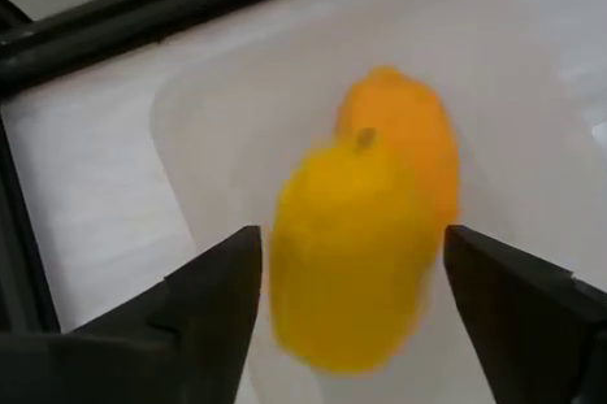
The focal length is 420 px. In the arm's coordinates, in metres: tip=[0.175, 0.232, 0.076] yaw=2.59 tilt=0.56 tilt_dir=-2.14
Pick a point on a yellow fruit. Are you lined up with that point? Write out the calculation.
Yellow fruit: pixel (348, 259)
Going straight down, the gripper lands at: (350, 253)
Offset right in the image ≈ 0.000 m
Offset up in the image ≈ -0.001 m
Image right, in the arm's axes = (cos(yaw), sin(yaw)) = (cos(2.59), sin(2.59)) = (-0.852, 0.524)
Image up, in the arm's axes = (-sin(yaw), cos(yaw)) = (-0.524, -0.852)
Move = offset right * image right + offset up * image up = 0.000 * (-0.852, 0.524) + (-0.001) * (-0.524, -0.852) = (0.001, 0.001) m
New position = tip + move = (0.175, 0.232) + (0.001, 0.001) = (0.176, 0.233) m
Distance to move = sqrt(0.001^2 + 0.001^2) = 0.001 m
Lined up (within 0.02 m)? 0.001 < 0.02, so yes
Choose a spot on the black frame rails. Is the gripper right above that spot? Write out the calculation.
Black frame rails: pixel (155, 12)
Going straight down, the gripper lands at: (350, 253)
Offset right in the image ≈ -0.085 m
Offset up in the image ≈ 0.117 m
Image right, in the arm's axes = (cos(yaw), sin(yaw)) = (cos(2.59), sin(2.59)) = (-0.852, 0.524)
Image up, in the arm's axes = (-sin(yaw), cos(yaw)) = (-0.524, -0.852)
Move = offset right * image right + offset up * image up = -0.085 * (-0.852, 0.524) + 0.117 * (-0.524, -0.852) = (0.011, -0.144) m
New position = tip + move = (0.175, 0.232) + (0.011, -0.144) = (0.186, 0.088) m
Distance to move = sqrt(0.011^2 + (-0.144)^2) = 0.144 m
Lined up (within 0.02 m)? 0.144 >= 0.02, so no
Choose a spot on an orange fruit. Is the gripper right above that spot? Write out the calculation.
Orange fruit: pixel (407, 135)
Going straight down, the gripper lands at: (350, 253)
Offset right in the image ≈ 0.024 m
Offset up in the image ≈ 0.043 m
Image right, in the arm's axes = (cos(yaw), sin(yaw)) = (cos(2.59), sin(2.59)) = (-0.852, 0.524)
Image up, in the arm's axes = (-sin(yaw), cos(yaw)) = (-0.524, -0.852)
Move = offset right * image right + offset up * image up = 0.024 * (-0.852, 0.524) + 0.043 * (-0.524, -0.852) = (-0.043, -0.024) m
New position = tip + move = (0.175, 0.232) + (-0.043, -0.024) = (0.132, 0.208) m
Distance to move = sqrt((-0.043)^2 + (-0.024)^2) = 0.049 m
Lined up (within 0.02 m)? 0.049 >= 0.02, so no
